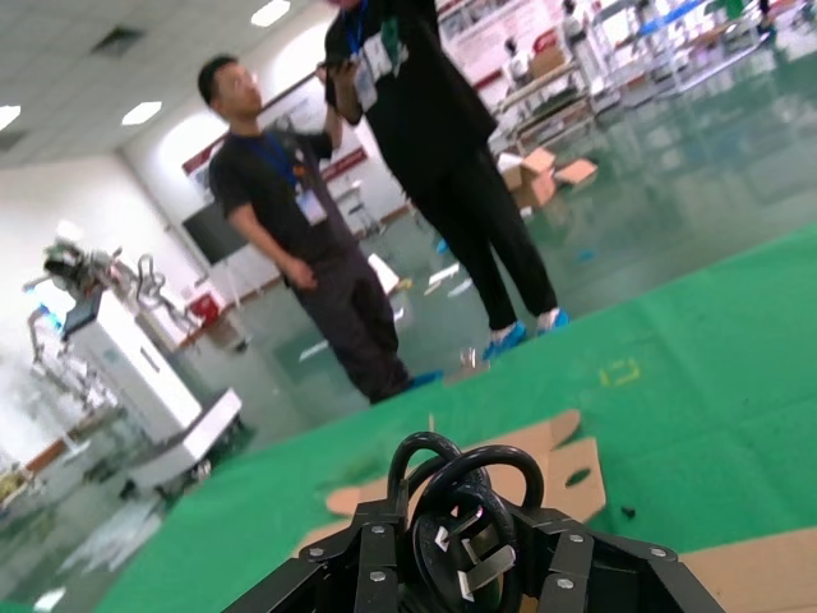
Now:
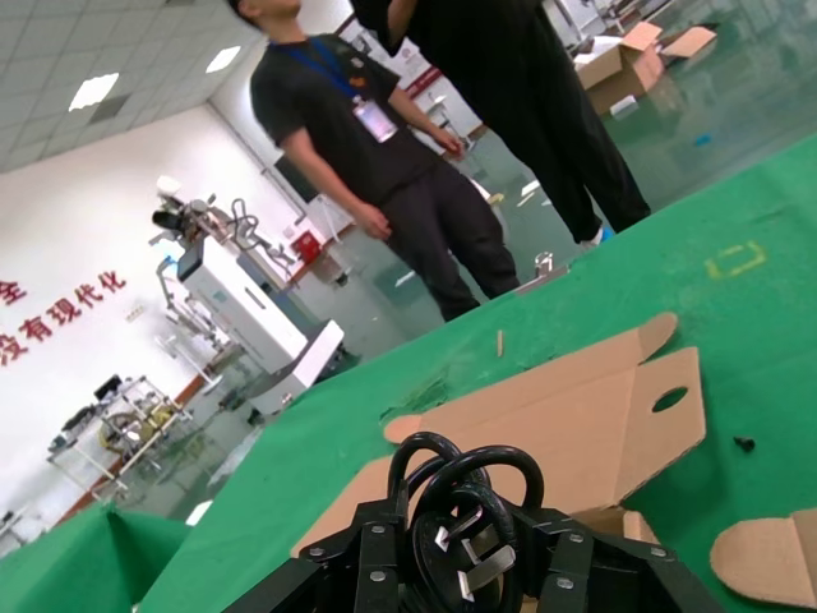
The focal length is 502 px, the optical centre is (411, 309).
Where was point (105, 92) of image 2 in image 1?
[4, 125]
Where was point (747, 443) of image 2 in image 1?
[630, 512]
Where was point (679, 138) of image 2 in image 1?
[567, 250]
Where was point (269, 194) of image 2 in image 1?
[171, 252]
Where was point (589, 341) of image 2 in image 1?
[510, 429]
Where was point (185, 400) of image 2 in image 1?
[38, 468]
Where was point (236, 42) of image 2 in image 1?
[159, 98]
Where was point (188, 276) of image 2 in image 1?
[76, 330]
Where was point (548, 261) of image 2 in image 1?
[472, 357]
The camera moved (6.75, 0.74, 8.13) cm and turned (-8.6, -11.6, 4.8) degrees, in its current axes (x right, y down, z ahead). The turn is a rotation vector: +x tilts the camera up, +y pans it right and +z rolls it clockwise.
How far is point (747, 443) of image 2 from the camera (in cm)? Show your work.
Same point in image 1: (630, 512)
Lens distortion: small
Without the rotation = (630, 512) rotated by (8.6, 11.6, -4.8) degrees = (765, 423)
Shift in y = 423 - 443 = -20 px
Pixels from centre = 423 - 309 = 114 px
Depth = (focal length × move down - pixels from centre × move ahead) / shift = (502 × 0.74 - 114 × 8.13) / (-20) = (371.48 - 926.82) / (-20) = -555.34 / (-20) = 27.8 cm
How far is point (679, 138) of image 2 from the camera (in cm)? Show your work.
Same point in image 1: (567, 250)
Lens distortion: small
Without the rotation = (567, 250) rotated by (8.6, 11.6, -4.8) degrees = (686, 143)
Shift in x = 686 - 679 = 7 px, too small to triangulate
Depth by eye ≈ 264.0 cm
